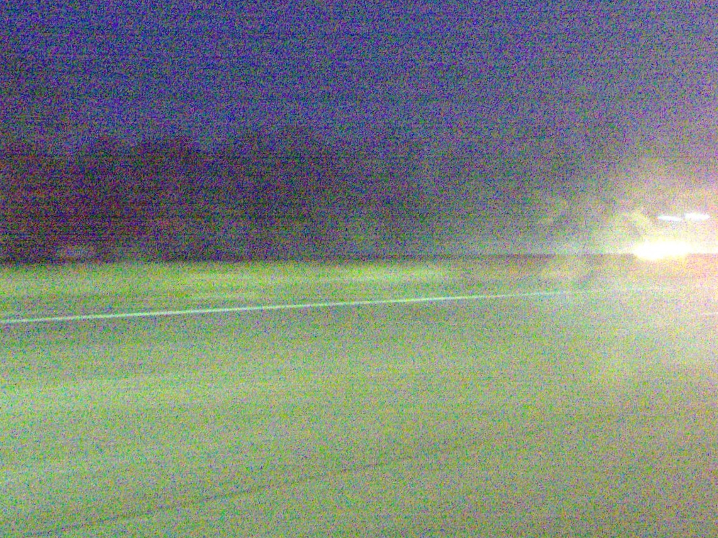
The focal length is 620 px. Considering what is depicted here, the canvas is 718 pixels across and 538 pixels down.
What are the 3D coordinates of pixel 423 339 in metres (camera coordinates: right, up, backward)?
(0.84, -0.86, -7.94)

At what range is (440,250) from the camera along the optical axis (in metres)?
14.5

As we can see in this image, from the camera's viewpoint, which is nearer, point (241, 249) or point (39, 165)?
point (241, 249)

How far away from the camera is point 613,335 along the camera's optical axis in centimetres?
823

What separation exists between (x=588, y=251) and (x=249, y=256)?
11601 mm

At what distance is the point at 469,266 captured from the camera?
1473cm

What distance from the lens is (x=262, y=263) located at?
41.0 feet

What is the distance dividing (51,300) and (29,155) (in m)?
28.3

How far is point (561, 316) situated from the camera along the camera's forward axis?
9939mm

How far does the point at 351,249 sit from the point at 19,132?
2522cm

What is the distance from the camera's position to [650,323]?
30.8ft

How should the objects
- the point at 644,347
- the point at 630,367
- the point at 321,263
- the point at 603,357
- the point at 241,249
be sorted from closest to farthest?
the point at 630,367
the point at 603,357
the point at 644,347
the point at 321,263
the point at 241,249

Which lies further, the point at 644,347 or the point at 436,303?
the point at 436,303

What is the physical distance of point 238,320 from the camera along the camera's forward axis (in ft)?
30.9

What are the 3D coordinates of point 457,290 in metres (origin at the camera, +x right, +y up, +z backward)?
(2.24, -0.46, -13.81)

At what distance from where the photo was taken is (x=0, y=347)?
299 inches

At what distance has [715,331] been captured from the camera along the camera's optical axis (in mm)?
8776

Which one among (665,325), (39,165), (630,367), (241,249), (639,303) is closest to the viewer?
(630,367)

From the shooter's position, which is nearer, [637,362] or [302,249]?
[637,362]

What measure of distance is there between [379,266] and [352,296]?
4.29 ft

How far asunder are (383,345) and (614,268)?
11545 mm

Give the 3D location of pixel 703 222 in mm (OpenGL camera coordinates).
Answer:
(22803, 2947, -38853)

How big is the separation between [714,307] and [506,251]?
5161mm
